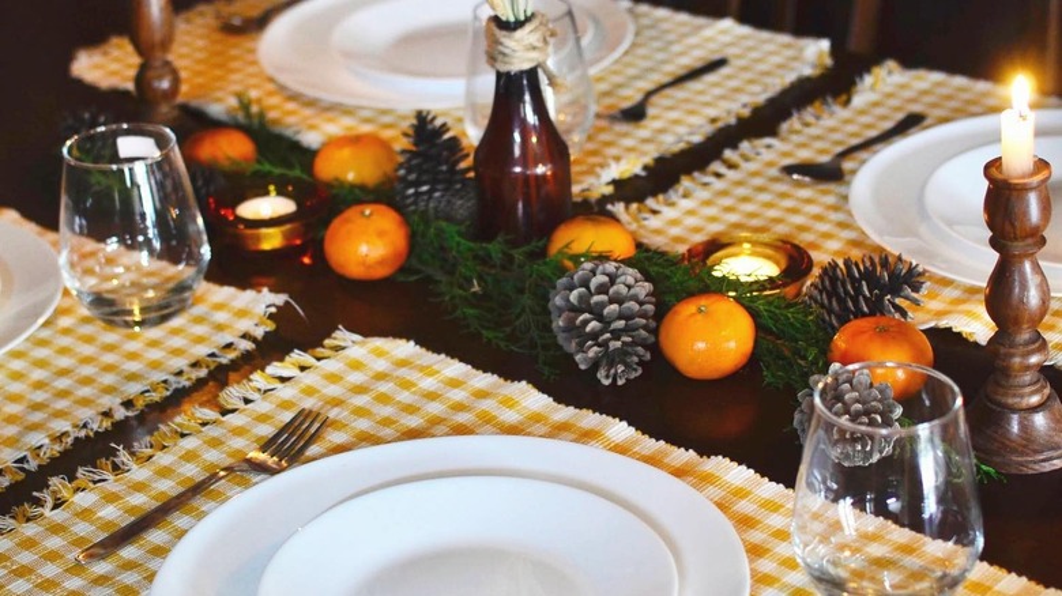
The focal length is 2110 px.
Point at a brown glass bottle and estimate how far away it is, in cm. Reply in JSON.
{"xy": [522, 161], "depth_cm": 154.7}
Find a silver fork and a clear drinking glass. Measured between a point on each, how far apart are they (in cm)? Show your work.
Silver fork: at (249, 463), depth ≈ 135.4 cm
Clear drinking glass: at (130, 225), depth ≈ 151.6 cm
Offset across the image ≈ 19.2 cm
Depth offset = 151.6 − 135.4 = 16.2 cm
Total distance = √(offset across the image² + depth offset²) = √(19.2² + 16.2²) = 25.1 cm
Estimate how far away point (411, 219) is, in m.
1.592
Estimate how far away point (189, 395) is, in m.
1.451
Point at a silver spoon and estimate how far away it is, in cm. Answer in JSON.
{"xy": [835, 162], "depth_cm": 169.1}
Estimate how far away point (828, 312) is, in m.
1.426
